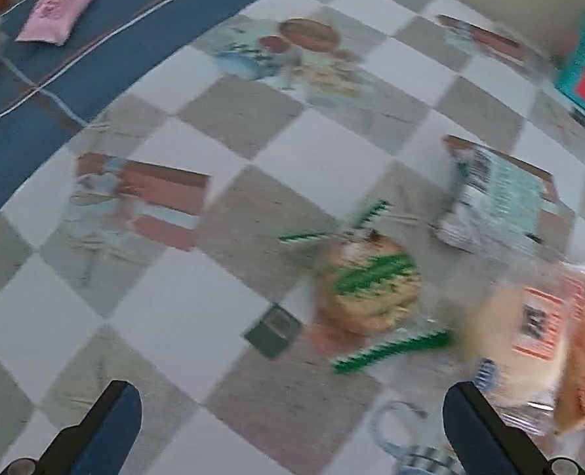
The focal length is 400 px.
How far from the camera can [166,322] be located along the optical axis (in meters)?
0.19

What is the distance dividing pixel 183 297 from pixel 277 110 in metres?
0.14

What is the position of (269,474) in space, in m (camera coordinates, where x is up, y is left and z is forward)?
(-0.109, 0.011, 0.163)

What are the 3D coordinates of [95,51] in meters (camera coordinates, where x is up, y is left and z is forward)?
(0.160, 0.163, 0.284)

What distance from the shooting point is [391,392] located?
0.18m

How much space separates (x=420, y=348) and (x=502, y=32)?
348 millimetres

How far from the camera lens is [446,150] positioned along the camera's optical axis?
25.5 centimetres

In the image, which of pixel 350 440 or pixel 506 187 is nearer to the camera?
pixel 350 440

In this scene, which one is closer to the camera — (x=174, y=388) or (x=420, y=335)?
(x=174, y=388)

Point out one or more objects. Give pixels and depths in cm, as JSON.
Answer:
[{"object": "mint packet", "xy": [498, 202], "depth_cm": 20.7}, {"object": "pink packet", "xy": [59, 9], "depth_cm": 27.2}, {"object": "green-labelled cookie pack", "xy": [367, 284], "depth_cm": 18.6}]

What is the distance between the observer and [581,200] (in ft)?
0.82

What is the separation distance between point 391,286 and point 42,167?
9.04 inches

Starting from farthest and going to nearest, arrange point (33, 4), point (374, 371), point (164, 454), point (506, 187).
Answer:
point (33, 4)
point (506, 187)
point (374, 371)
point (164, 454)

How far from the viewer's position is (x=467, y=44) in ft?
1.05

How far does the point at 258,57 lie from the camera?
0.927 feet

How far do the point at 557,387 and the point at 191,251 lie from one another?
0.21 m

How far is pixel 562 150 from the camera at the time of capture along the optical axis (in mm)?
271

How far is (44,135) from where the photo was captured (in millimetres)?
241
